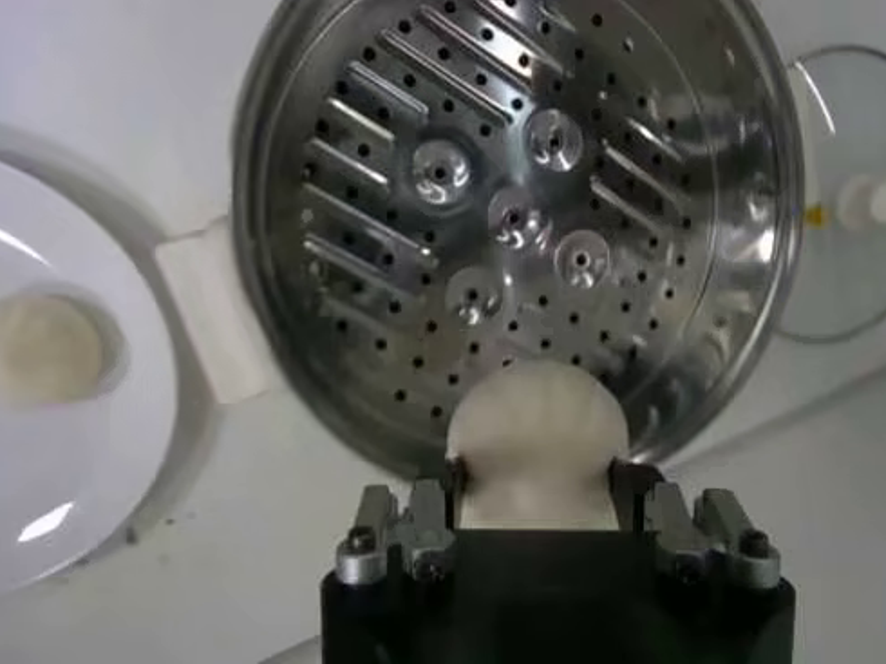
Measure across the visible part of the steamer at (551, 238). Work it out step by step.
Actual size ~ 30.0 cm
Edge pixels: (235, 238), (800, 238)
Size in the image = 800 - 235 = 565 px
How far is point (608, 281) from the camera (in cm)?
38.7
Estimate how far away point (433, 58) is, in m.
0.33
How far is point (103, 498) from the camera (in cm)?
44.3
